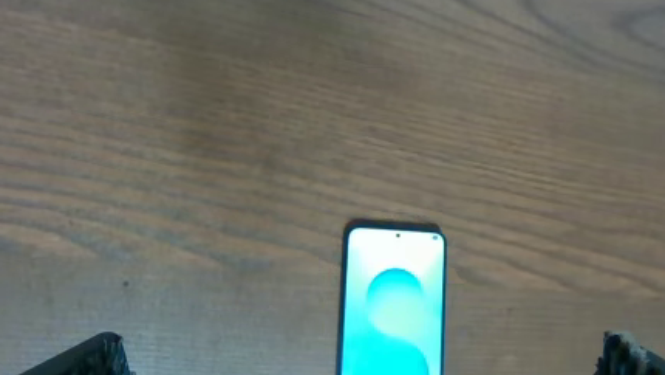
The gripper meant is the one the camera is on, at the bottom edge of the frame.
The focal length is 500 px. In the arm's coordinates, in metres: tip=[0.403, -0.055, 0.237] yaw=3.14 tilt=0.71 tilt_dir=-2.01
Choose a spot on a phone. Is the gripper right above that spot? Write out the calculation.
Phone: at (395, 346)
Going straight down, the gripper lands at: (240, 306)
Offset right in the picture ≈ 0.102 m
Offset up in the picture ≈ -0.026 m
Picture right, in the arm's axes = (cos(yaw), sin(yaw)) = (cos(3.14), sin(3.14)) = (-1.000, 0.002)
Picture up, in the arm's axes = (-sin(yaw), cos(yaw)) = (-0.002, -1.000)
Move = offset right × picture right + offset up × picture up = 0.102 × (-1.000, 0.002) + (-0.026) × (-0.002, -1.000) = (-0.102, 0.026) m
Target = tip + move = (0.403, -0.055) + (-0.102, 0.026) = (0.301, -0.029) m
Length of the move = √((-0.102)² + 0.026²) = 0.105 m
Lined up (within 0.02 m)? 0.105 ≥ 0.02, so no
